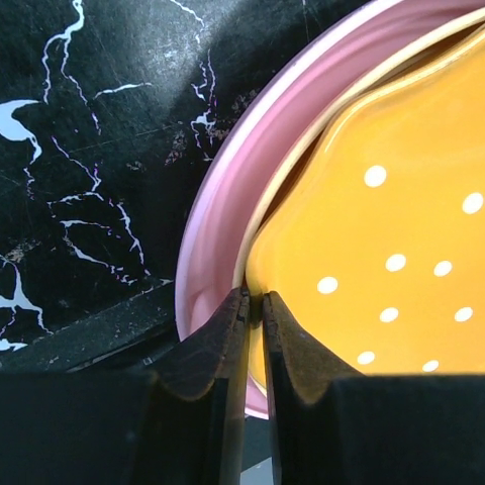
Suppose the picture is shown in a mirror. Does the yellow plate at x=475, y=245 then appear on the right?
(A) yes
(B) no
(B) no
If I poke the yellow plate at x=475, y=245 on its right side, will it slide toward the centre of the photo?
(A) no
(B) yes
(B) yes
